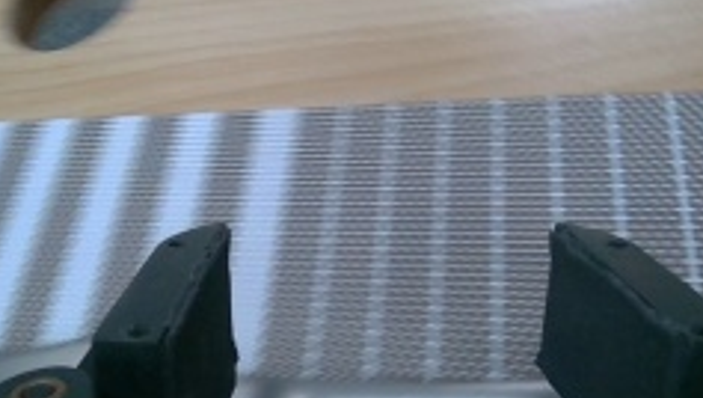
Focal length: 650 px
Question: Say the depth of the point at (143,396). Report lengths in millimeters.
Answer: 69

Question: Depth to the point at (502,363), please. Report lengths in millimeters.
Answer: 128

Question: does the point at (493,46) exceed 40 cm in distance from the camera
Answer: nope

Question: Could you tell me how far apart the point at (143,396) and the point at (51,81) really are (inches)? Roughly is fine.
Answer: 6

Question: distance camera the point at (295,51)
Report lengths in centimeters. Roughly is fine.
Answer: 18

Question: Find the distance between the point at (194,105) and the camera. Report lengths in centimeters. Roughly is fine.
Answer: 18

